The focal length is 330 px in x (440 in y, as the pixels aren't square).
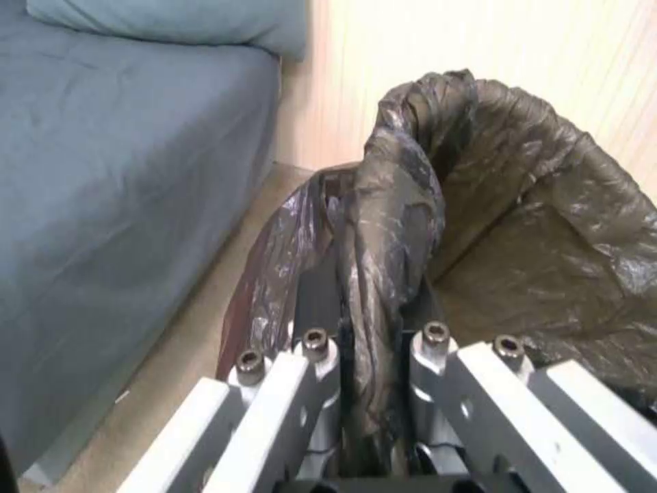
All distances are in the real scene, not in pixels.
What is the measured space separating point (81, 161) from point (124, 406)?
0.29 metres

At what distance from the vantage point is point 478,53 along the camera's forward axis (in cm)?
74.4

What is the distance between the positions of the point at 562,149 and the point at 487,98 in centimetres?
5.4

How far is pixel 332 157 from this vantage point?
3.206 feet

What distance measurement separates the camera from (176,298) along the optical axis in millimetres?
519

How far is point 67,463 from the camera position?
0.47 meters

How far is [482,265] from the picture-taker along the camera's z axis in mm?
222

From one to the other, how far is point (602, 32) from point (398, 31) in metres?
0.41

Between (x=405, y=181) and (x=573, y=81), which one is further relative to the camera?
(x=573, y=81)

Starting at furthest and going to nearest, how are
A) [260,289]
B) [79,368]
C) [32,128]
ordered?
[32,128], [79,368], [260,289]

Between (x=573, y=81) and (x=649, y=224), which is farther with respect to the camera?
(x=573, y=81)

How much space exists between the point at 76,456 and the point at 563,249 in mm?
616

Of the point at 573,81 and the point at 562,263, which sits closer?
the point at 562,263

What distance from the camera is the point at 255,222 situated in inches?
33.16

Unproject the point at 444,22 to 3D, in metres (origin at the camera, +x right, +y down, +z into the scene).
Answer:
(0.264, -0.381, 0.732)

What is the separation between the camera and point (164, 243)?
18.59 inches

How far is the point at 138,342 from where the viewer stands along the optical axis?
0.45 m

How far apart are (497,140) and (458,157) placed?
0.085ft

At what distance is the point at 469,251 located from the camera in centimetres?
22.5

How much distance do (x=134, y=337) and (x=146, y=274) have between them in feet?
0.21

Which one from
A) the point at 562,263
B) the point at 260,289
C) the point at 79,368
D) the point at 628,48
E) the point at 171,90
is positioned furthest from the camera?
the point at 628,48

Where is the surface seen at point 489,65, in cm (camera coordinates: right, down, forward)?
(37.3, -31.9, 75.2)

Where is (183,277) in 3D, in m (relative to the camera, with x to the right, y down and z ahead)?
(-0.223, 0.030, 0.526)
